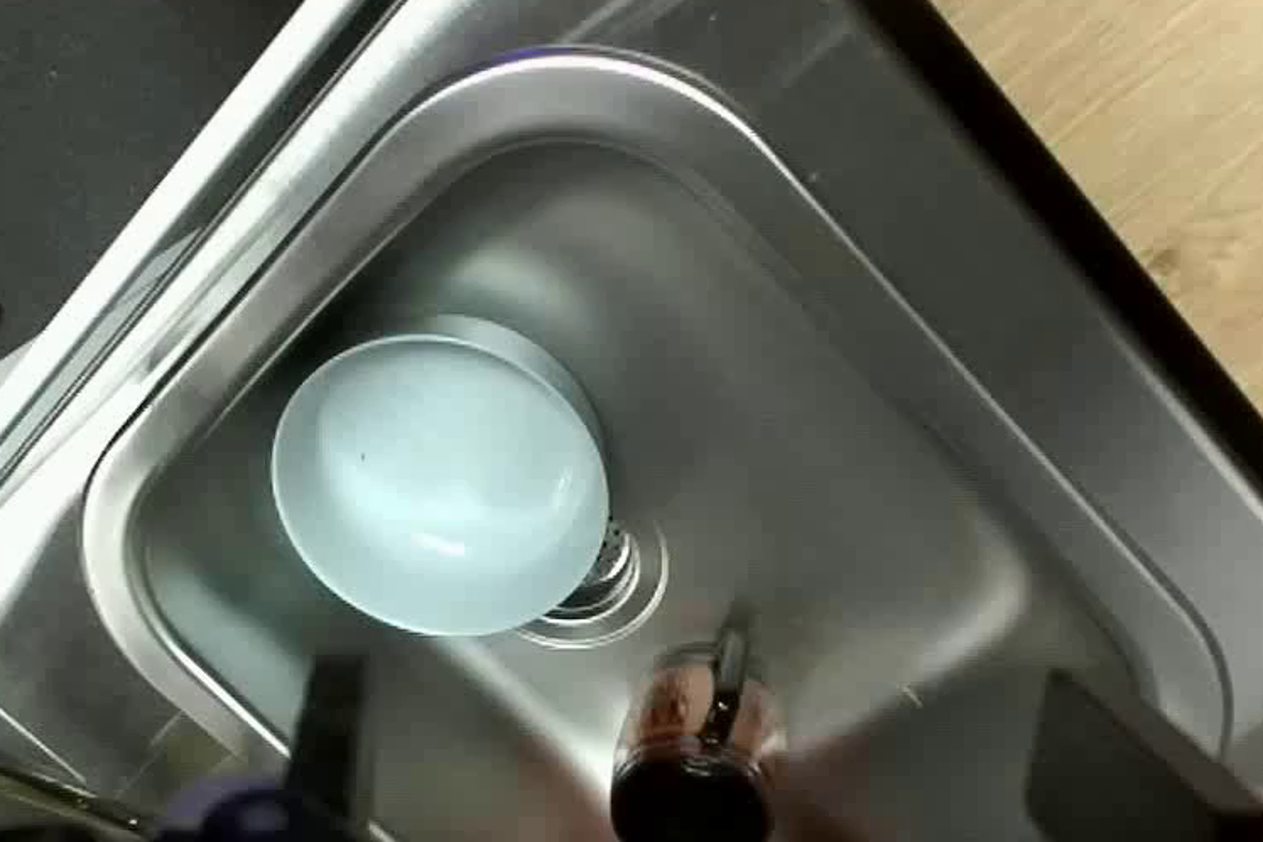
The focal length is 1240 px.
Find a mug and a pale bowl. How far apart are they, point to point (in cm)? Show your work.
Mug: pixel (699, 773), depth: about 65.4 cm
Pale bowl: pixel (439, 486), depth: about 71.1 cm
Difference across the image: about 20.8 cm
Depth difference = 71.1 - 65.4 = 5.7 cm
Distance = sqrt(difference across the image^2 + depth difference^2) = sqrt(20.8^2 + 5.7^2) = 21.6 cm
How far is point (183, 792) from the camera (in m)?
0.70
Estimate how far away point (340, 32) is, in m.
0.52
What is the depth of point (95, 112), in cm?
130.2
